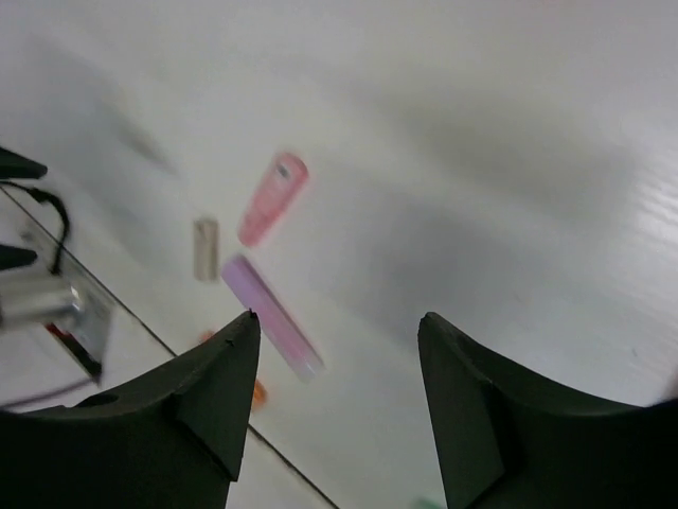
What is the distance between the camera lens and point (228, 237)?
0.356 metres

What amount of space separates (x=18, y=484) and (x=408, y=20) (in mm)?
278

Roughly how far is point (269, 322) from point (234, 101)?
0.179 metres

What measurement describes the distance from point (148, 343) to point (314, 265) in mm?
235

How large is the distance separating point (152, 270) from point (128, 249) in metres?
0.041

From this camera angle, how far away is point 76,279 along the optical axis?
0.489 metres

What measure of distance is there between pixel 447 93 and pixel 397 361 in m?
0.176

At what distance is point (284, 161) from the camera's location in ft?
0.992

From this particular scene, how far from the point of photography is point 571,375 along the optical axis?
234 mm

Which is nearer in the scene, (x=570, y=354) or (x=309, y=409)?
(x=570, y=354)

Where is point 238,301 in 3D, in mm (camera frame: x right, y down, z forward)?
(-94, 36, 362)

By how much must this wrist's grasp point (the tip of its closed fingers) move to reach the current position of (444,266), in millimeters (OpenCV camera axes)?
(64, -17, 114)

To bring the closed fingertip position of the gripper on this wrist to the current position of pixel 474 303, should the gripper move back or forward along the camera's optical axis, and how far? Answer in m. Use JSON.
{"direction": "forward", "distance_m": 0.108}

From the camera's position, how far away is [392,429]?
0.301 metres

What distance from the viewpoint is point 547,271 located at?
0.233 meters

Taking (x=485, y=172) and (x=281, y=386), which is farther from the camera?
(x=281, y=386)

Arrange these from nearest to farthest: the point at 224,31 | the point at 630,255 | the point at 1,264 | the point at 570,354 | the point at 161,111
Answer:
the point at 630,255, the point at 570,354, the point at 1,264, the point at 224,31, the point at 161,111

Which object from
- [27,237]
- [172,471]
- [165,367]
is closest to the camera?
[172,471]

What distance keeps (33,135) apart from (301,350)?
1.473 ft

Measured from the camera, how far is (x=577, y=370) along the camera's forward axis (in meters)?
0.232

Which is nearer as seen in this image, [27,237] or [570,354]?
[570,354]

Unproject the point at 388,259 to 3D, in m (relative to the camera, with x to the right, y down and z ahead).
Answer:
(0.028, 0.000, 0.282)

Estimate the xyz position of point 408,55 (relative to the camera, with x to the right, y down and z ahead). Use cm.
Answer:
(3.8, -12.5, 25.5)

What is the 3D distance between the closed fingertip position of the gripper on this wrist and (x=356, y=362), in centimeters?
16.8

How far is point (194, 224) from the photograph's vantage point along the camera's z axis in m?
0.377

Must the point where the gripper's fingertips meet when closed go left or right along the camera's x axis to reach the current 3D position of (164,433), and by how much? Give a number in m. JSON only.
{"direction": "left", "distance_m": 0.027}

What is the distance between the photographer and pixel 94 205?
0.456 meters
